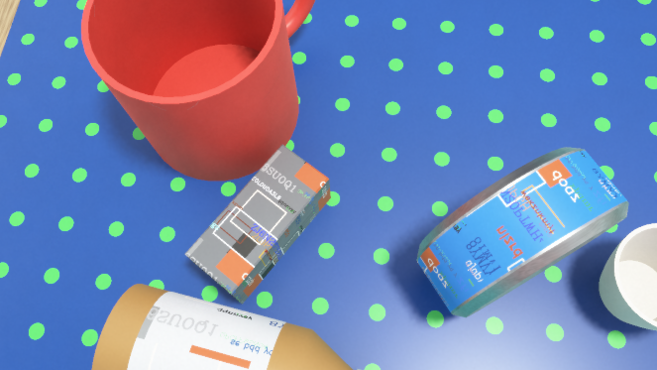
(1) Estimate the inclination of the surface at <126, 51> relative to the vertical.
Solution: 0 deg
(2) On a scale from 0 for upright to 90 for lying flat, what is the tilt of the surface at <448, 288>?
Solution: 13 deg
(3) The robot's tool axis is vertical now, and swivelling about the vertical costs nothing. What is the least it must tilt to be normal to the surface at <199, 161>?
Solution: 90 deg
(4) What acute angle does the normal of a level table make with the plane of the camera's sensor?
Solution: 70 deg
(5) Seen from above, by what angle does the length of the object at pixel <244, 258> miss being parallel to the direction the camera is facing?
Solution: 43 deg
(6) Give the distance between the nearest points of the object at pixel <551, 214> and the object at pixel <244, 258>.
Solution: 2 inches
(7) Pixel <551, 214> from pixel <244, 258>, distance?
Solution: 5 inches
